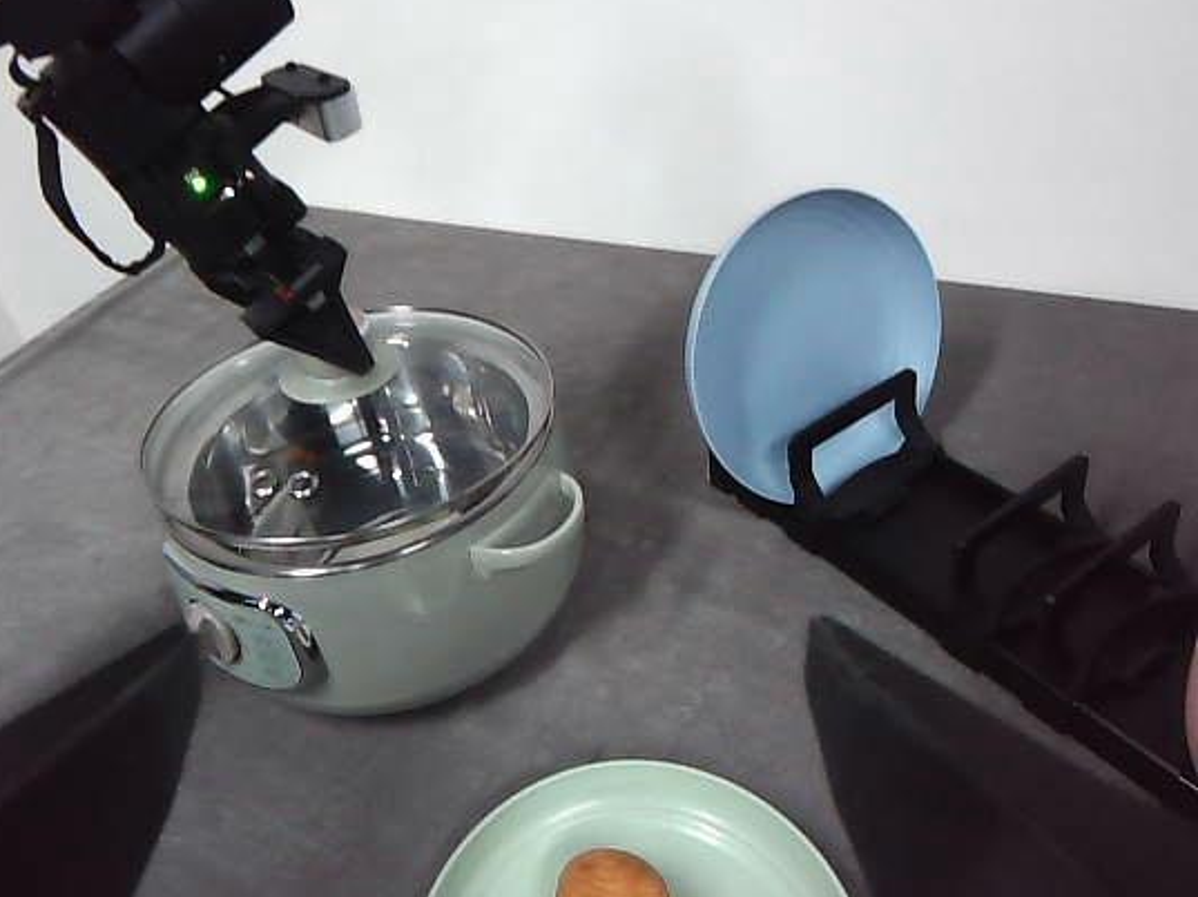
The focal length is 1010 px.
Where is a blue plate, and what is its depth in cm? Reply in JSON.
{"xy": [819, 304], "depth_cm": 65.4}
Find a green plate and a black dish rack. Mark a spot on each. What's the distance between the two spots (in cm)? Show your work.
Green plate: at (748, 882), depth: about 47.7 cm
Black dish rack: at (998, 558), depth: about 59.3 cm
Offset across the image: about 22.0 cm
Depth offset = 59.3 - 47.7 = 11.6 cm
Straight-line distance = sqrt(offset across the image^2 + depth offset^2) = sqrt(22.0^2 + 11.6^2) = 24.9 cm
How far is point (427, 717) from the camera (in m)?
0.590
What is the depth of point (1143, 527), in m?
0.519
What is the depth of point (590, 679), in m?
0.593
